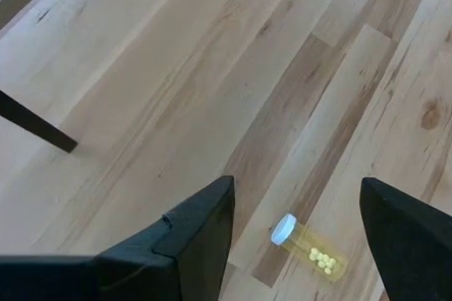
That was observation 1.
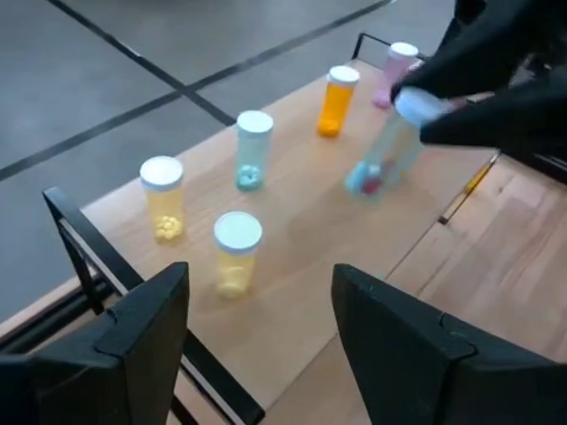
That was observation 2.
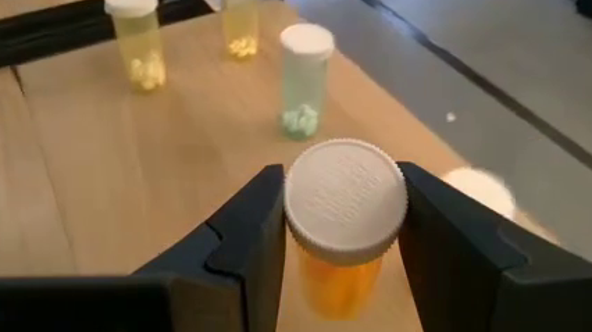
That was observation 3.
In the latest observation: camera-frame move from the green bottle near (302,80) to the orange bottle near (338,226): 1 cm to the right, 4 cm down and 14 cm back
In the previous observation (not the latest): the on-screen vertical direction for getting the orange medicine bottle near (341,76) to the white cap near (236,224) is down
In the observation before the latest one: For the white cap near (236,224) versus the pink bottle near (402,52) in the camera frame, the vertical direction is down.
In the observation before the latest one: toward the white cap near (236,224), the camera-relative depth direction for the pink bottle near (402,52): closer
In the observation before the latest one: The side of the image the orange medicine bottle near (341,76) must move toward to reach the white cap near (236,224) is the left.
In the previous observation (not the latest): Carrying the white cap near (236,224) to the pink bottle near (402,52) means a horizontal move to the right in the frame.
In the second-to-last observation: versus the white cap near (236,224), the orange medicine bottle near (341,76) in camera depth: farther
